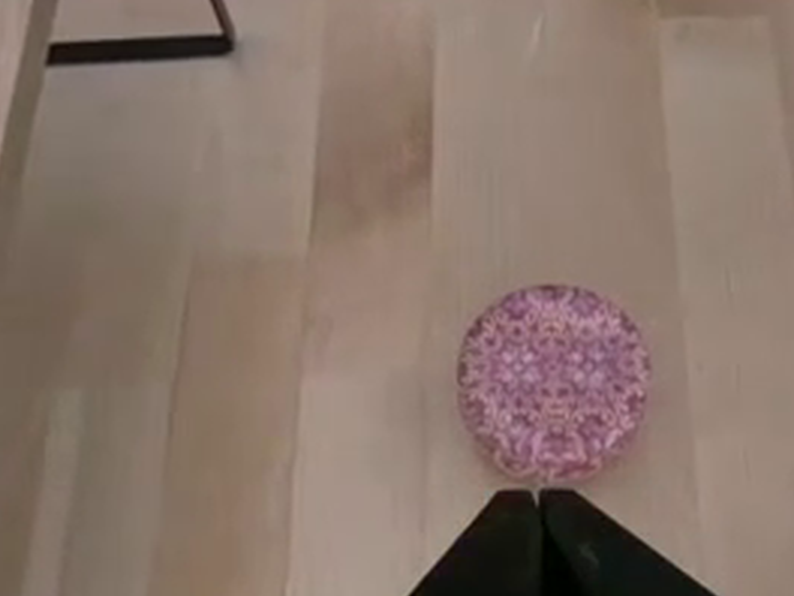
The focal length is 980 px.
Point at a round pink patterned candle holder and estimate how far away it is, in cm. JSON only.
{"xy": [554, 365], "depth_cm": 31.7}
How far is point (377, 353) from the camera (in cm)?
36.3
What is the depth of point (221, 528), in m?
0.342
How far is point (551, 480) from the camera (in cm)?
33.4
